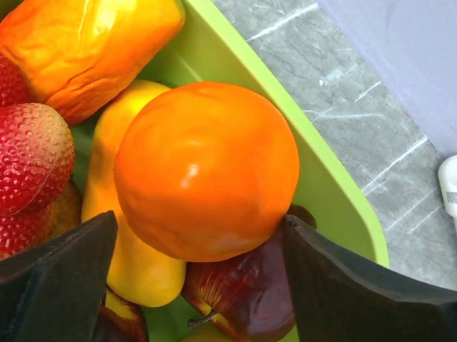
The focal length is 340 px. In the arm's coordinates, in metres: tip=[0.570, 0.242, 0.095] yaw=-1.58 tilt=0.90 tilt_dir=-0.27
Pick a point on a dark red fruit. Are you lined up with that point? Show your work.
Dark red fruit: pixel (246, 294)
Where the gripper would land if lowered straight down: (195, 221)
Gap right in the picture ≈ 0.029 m
Gap up in the picture ≈ -0.039 m
Picture right, in the arm's axes = (cos(yaw), sin(yaw)) = (cos(-1.58), sin(-1.58)) = (-0.009, -1.000)
Picture up, in the arm's axes = (-sin(yaw), cos(yaw)) = (1.000, -0.009)
Move = gap right * picture right + gap up * picture up = 0.029 * (-0.009, -1.000) + (-0.039) * (1.000, -0.009) = (-0.039, -0.029) m
Goal = tip + move = (0.570, 0.242) + (-0.039, -0.029) = (0.531, 0.213) m
Distance to move = sqrt((-0.039)^2 + (-0.029)^2) = 0.049 m
Lined up (within 0.02 m)? 0.049 >= 0.02, so no
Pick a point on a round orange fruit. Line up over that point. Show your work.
Round orange fruit: pixel (207, 165)
Where the gripper would land if lowered straight down: (195, 221)
Gap right in the picture ≈ -0.005 m (measured parallel to the ground, though from here the point appears right of the landing spot)
Gap up in the picture ≈ 0.024 m
Picture right, in the arm's axes = (cos(yaw), sin(yaw)) = (cos(-1.58), sin(-1.58)) = (-0.009, -1.000)
Picture up, in the arm's axes = (-sin(yaw), cos(yaw)) = (1.000, -0.009)
Move = gap right * picture right + gap up * picture up = -0.005 * (-0.009, -1.000) + 0.024 * (1.000, -0.009) = (0.024, 0.005) m
Goal = tip + move = (0.570, 0.242) + (0.024, 0.005) = (0.594, 0.247) m
Distance to move = sqrt(0.024^2 + 0.005^2) = 0.025 m
Lined up already (within 0.02 m)? 0.025 >= 0.02, so no
